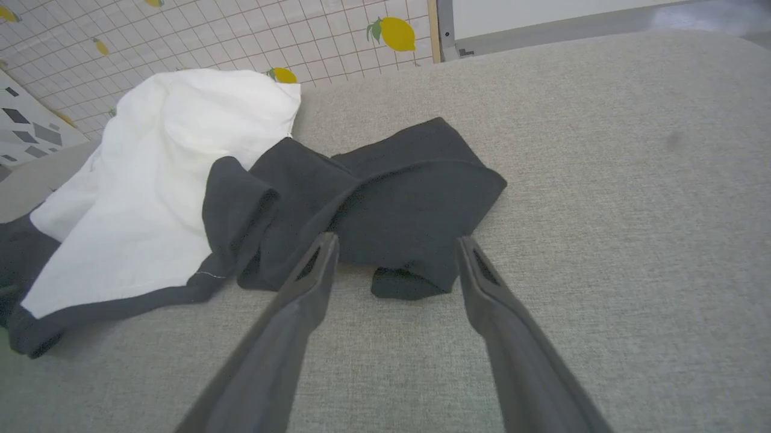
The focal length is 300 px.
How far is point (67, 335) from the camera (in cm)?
20.1
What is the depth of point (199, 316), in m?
0.186
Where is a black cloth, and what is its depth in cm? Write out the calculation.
Pixel: (293, 202)
Edges: (206, 193), (486, 213)
Size in the image = √((486 - 206)² + (213 - 193)²) = 281 px
Actual size ≈ 18.1 cm
Depth = focal length × actual size / size in the image = 300 × 18.1 / 281 = 19.3 cm
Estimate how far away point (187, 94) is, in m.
0.267
